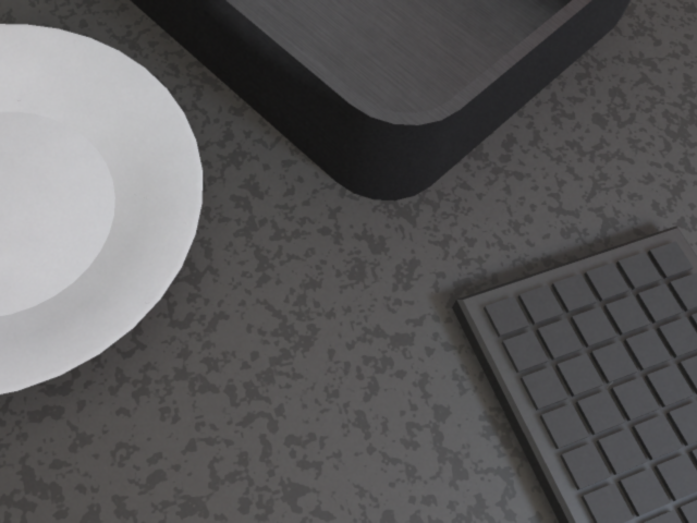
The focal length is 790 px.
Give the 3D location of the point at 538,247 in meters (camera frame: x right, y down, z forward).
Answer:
(0.100, -0.007, 0.423)

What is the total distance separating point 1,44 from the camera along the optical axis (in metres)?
0.423

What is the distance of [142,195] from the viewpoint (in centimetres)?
39.9

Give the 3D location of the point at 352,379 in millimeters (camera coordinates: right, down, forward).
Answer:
(2, 56, 377)

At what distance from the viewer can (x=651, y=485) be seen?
0.353 meters

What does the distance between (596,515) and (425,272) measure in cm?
13.9

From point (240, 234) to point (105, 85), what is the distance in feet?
0.370

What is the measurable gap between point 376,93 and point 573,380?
0.195 m

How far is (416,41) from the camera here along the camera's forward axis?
47.7cm

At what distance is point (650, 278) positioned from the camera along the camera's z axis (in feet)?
1.319

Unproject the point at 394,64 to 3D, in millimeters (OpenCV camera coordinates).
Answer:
(27, -116, 467)

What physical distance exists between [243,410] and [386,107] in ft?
0.633

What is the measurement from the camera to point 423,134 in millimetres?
377

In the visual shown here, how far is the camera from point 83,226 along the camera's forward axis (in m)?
0.394

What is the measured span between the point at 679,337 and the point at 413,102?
0.618 feet

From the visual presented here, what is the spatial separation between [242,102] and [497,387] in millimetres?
210

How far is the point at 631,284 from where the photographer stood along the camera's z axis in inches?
15.78

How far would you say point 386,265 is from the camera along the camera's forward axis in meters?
0.408
